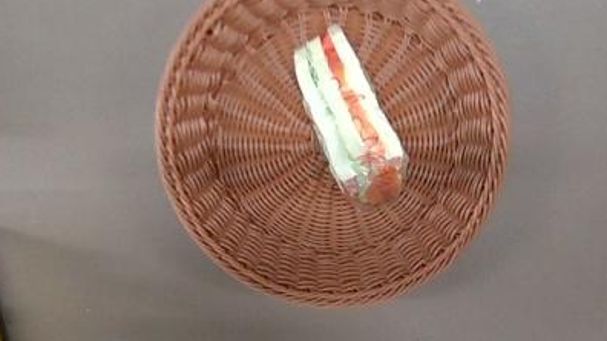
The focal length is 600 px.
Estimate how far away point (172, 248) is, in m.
0.594
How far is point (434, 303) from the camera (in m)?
0.601
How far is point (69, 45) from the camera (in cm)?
52.8
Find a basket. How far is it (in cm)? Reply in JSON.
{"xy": [253, 192], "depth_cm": 55.2}
